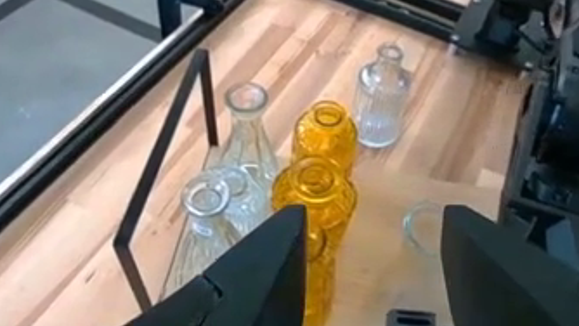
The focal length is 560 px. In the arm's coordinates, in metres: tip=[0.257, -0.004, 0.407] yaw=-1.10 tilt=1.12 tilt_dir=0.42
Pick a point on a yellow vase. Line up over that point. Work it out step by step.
Yellow vase: at (325, 134)
Spot straight below the gripper: below the image
Gap right in the image ≈ 0.012 m
Gap up in the image ≈ 0.291 m
Image right, in the arm's axes = (cos(yaw), sin(yaw)) = (cos(-1.10), sin(-1.10)) = (0.454, -0.891)
Image up, in the arm's axes = (-sin(yaw), cos(yaw)) = (0.891, 0.454)
Move = gap right × image right + gap up × image up = 0.012 × (0.454, -0.891) + 0.291 × (0.891, 0.454) = (0.265, 0.121) m
Target = tip + move = (0.257, -0.004) + (0.265, 0.121) = (0.522, 0.117) m
Length of the move = √(0.265² + 0.121²) = 0.291 m
Lined up before moving (within 0.02 m)? 0.291 ≥ 0.02, so no
